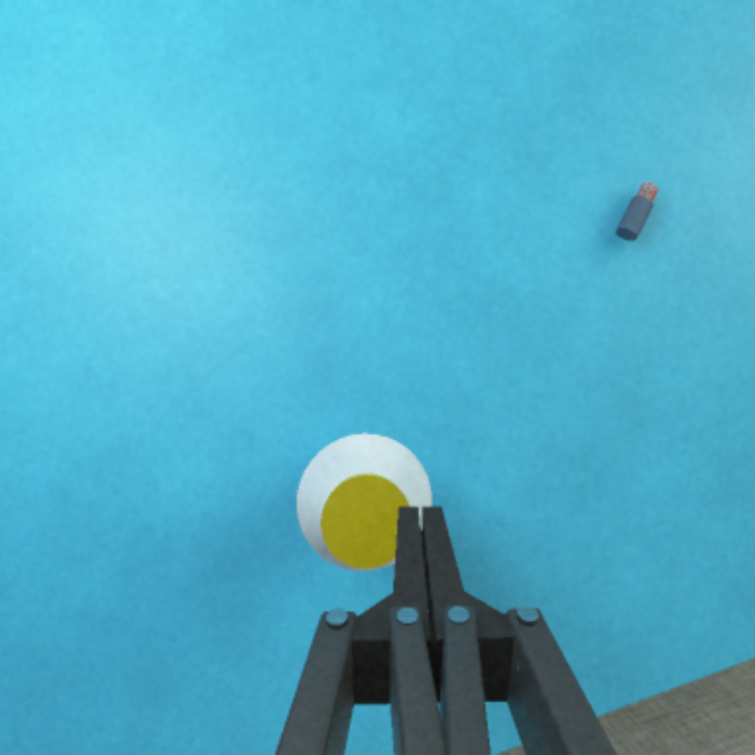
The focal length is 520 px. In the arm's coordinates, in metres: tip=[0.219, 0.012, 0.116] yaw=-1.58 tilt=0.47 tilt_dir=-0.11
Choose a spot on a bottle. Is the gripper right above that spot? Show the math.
Bottle: pixel (358, 500)
Where the gripper would land: (407, 514)
Offset right in the image ≈ -0.019 m
Offset up in the image ≈ 0.009 m
Image right, in the arm's axes = (cos(yaw), sin(yaw)) = (cos(-1.58), sin(-1.58)) = (-0.009, -1.000)
Image up, in the arm's axes = (-sin(yaw), cos(yaw)) = (1.000, -0.009)
Move = offset right * image right + offset up * image up = -0.019 * (-0.009, -1.000) + 0.009 * (1.000, -0.009) = (0.009, 0.019) m
Goal = tip + move = (0.219, 0.012) + (0.009, 0.019) = (0.228, 0.031) m
Length of the move = sqrt(0.009^2 + 0.019^2) = 0.021 m
Lined up (within 0.02 m)? 0.021 >= 0.02, so no
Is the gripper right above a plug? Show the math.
Plug: pixel (638, 213)
Where the gripper would land: (407, 514)
Offset right in the image ≈ 0.184 m
Offset up in the image ≈ 0.195 m
Image right, in the arm's axes = (cos(yaw), sin(yaw)) = (cos(-1.58), sin(-1.58)) = (-0.009, -1.000)
Image up, in the arm's axes = (-sin(yaw), cos(yaw)) = (1.000, -0.009)
Move = offset right * image right + offset up * image up = 0.184 * (-0.009, -1.000) + 0.195 * (1.000, -0.009) = (0.193, -0.186) m
Goal = tip + move = (0.219, 0.012) + (0.193, -0.186) = (0.412, -0.174) m
Length of the move = sqrt(0.193^2 + (-0.186)^2) = 0.268 m
Lined up (within 0.02 m)? 0.268 >= 0.02, so no
